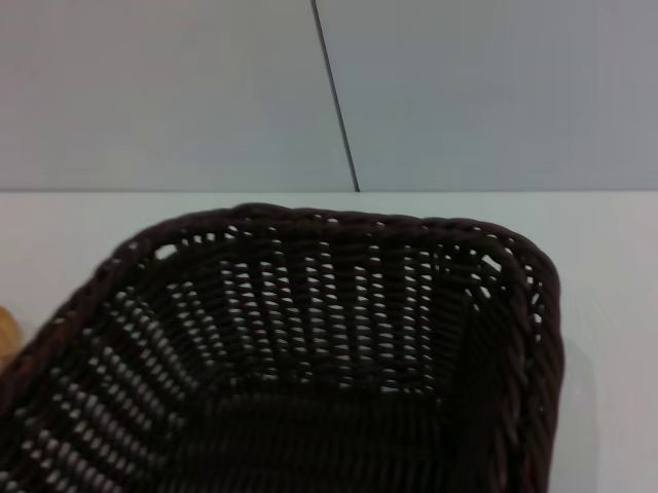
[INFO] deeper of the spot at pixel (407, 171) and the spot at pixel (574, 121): the spot at pixel (407, 171)
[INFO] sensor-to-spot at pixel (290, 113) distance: 486 millimeters
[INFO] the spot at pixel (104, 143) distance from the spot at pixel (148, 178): 50 millimeters
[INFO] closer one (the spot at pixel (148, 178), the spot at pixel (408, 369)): the spot at pixel (408, 369)
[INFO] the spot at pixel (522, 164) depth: 462 millimeters
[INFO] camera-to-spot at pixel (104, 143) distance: 578 millimeters
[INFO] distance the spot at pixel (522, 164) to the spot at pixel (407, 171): 88 millimeters
